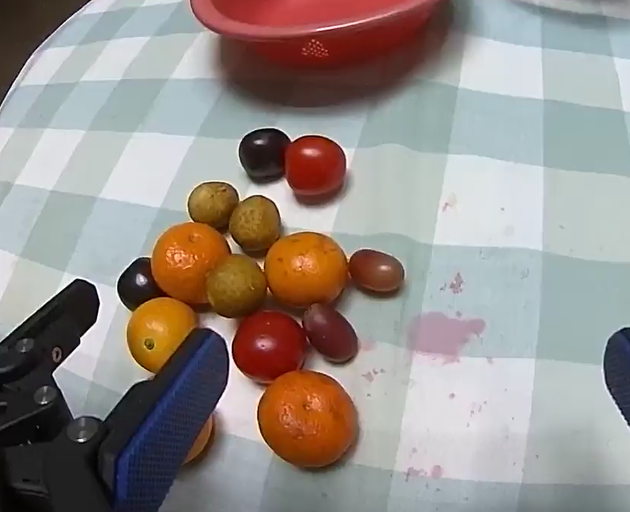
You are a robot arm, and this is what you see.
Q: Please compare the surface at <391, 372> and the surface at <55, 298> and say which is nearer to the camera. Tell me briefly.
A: Closer: the surface at <55, 298>
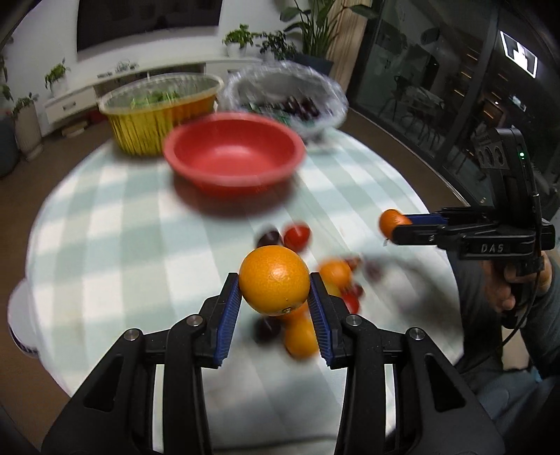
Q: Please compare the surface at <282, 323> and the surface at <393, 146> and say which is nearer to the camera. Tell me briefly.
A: Closer: the surface at <282, 323>
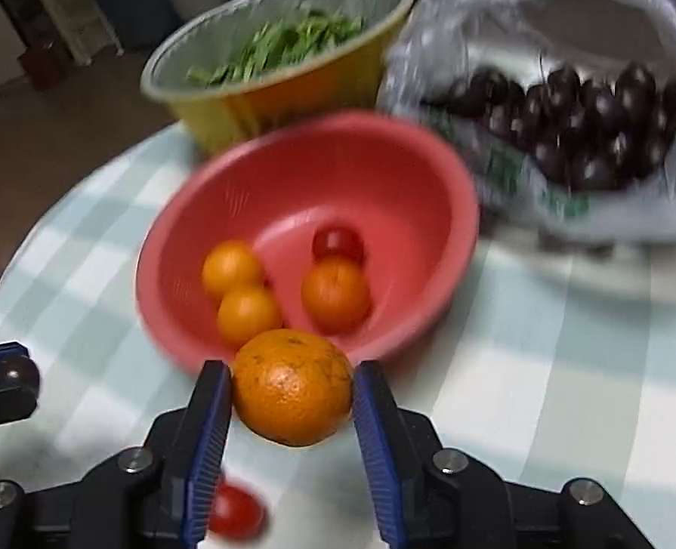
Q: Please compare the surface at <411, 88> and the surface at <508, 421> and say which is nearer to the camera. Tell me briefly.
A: Closer: the surface at <508, 421>
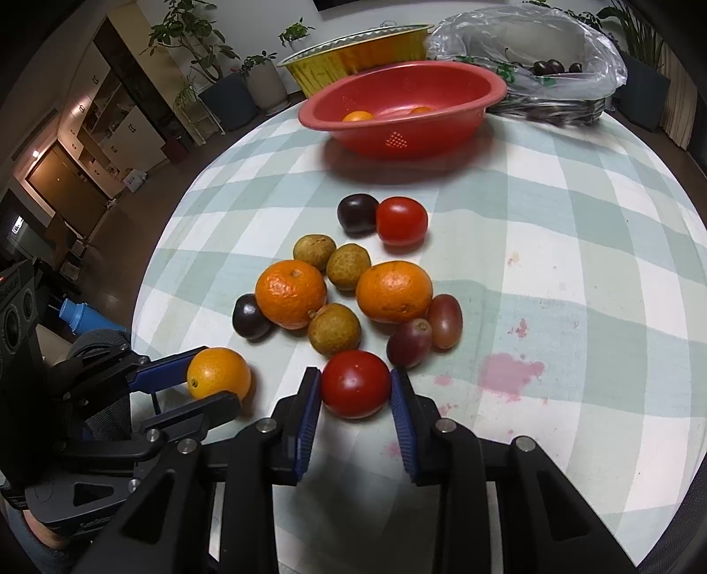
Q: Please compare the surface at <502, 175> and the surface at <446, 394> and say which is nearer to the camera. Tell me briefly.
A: Closer: the surface at <446, 394>
